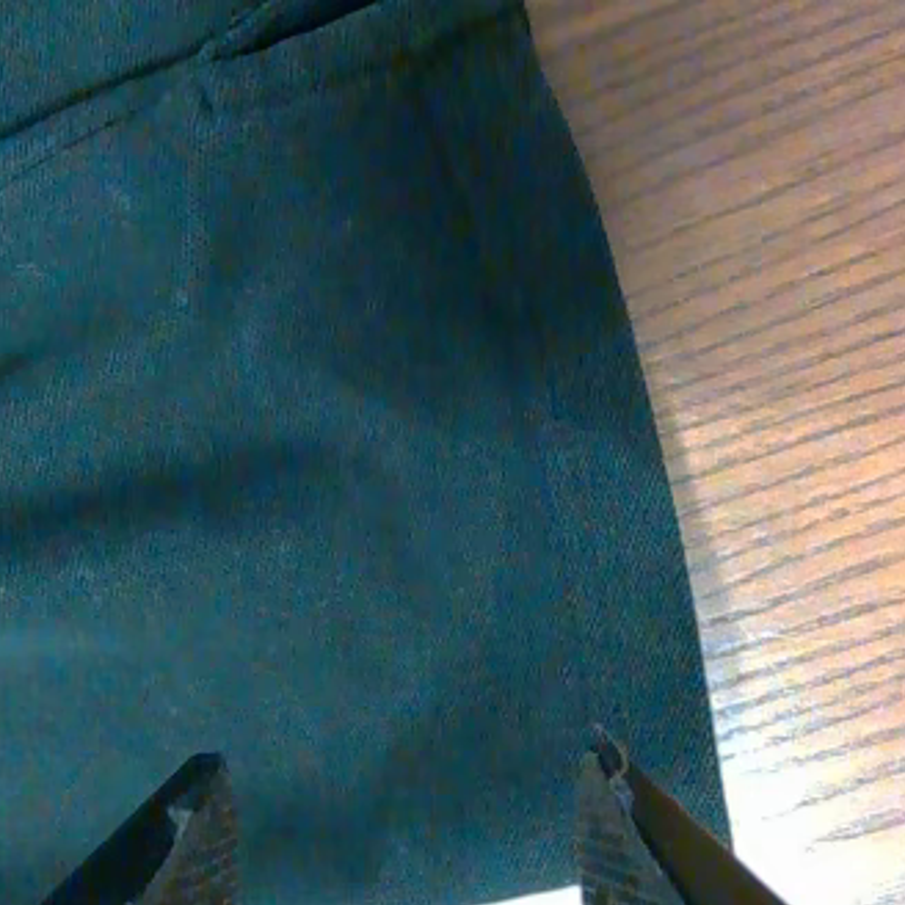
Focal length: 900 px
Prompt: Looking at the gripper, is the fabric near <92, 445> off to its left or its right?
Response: left

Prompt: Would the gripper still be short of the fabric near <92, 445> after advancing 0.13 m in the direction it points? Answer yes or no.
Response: no

